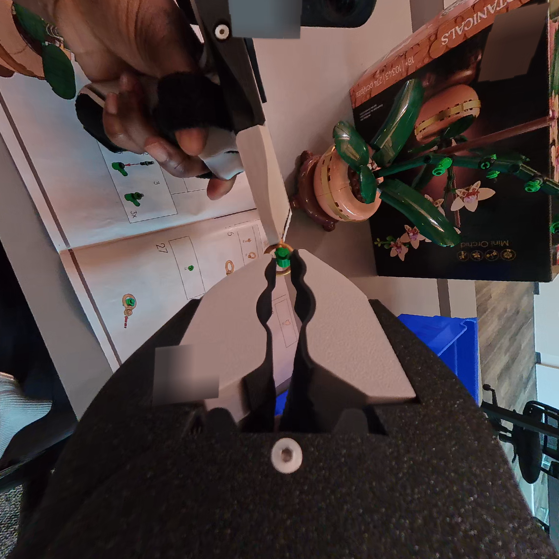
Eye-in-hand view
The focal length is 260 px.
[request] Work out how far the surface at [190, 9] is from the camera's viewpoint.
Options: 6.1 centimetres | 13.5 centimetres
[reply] 13.5 centimetres
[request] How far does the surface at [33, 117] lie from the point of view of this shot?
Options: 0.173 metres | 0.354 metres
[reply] 0.173 metres
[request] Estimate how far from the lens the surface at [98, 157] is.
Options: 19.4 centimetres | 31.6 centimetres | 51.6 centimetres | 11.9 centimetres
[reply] 19.4 centimetres
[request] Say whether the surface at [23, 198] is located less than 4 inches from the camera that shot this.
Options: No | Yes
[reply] No
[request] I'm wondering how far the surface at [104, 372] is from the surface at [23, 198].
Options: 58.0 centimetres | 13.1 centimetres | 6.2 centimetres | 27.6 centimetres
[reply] 13.1 centimetres
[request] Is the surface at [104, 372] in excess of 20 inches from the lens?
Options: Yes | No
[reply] No
